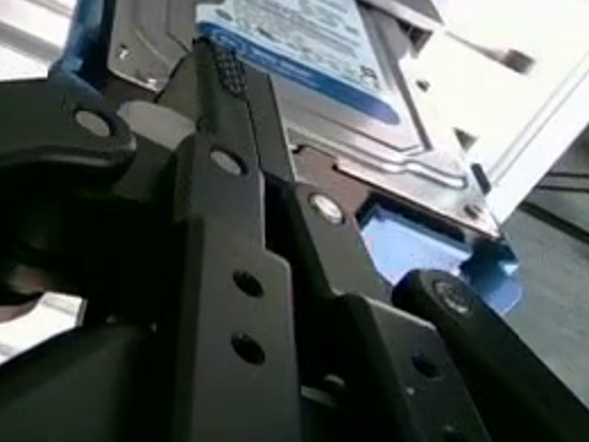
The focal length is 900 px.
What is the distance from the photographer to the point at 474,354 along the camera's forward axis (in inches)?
4.44

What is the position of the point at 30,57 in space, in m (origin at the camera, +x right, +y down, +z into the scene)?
(-0.104, -0.064, 0.341)

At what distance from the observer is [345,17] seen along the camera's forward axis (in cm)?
27.7

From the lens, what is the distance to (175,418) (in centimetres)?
7.3

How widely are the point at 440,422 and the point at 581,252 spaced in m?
1.527

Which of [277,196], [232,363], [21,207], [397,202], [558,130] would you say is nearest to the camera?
[232,363]

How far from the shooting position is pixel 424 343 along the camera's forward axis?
0.101 meters

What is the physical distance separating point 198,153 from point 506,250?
0.119 meters

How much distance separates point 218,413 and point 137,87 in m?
0.119

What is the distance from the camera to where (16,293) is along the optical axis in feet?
0.345

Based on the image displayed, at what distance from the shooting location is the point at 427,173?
222 mm

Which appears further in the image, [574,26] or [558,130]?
[558,130]

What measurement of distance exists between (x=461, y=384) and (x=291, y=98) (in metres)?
0.124

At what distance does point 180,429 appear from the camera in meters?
0.072

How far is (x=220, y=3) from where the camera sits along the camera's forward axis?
234 millimetres

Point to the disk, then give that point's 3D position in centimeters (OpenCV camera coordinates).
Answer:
(304, 28), at (0.3, -5.4, 25.2)

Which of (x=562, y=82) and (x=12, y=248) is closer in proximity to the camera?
(x=12, y=248)

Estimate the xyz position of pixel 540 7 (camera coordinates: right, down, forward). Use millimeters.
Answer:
(93, -82, 356)
